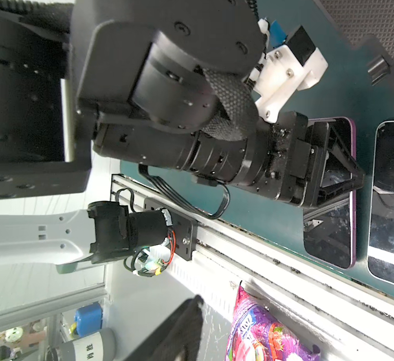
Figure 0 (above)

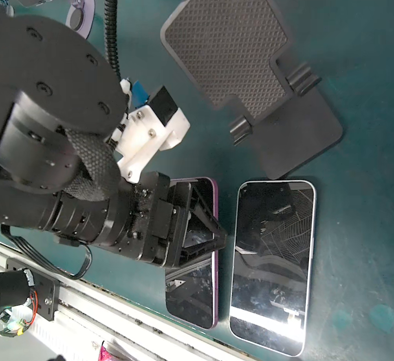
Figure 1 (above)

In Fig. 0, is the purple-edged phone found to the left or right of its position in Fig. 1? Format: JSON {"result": "right"}
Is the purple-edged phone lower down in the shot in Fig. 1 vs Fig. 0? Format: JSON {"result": "yes"}
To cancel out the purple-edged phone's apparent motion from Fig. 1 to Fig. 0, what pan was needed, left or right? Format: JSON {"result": "right"}
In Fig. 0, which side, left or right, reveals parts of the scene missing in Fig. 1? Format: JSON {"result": "left"}
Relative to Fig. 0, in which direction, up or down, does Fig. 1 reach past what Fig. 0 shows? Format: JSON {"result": "up"}
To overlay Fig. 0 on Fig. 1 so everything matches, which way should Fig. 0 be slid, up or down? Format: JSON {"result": "down"}
